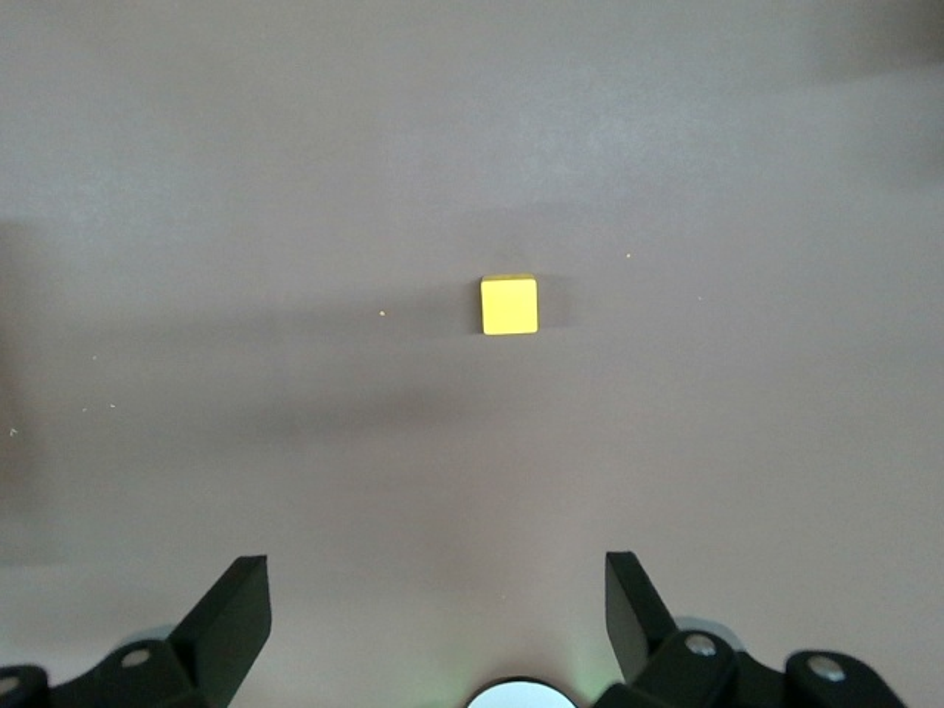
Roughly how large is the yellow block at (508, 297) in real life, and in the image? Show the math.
Actual span ≈ 5.2 cm
Endpoints: (508, 277), (510, 334)
Span in the image = √((510 - 508)² + (334 - 277)²) = 57 px
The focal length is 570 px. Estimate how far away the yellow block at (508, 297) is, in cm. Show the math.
Distance = focal length × actual span / span in the image = 570 × 5.2 / 57 = 52.0 cm
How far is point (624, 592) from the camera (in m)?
0.128
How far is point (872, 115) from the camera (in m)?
0.506
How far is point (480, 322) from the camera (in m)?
0.571
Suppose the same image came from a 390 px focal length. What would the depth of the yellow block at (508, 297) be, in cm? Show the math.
Distance = focal length × actual span / span in the image = 390 × 5.2 / 57 = 35.6 cm
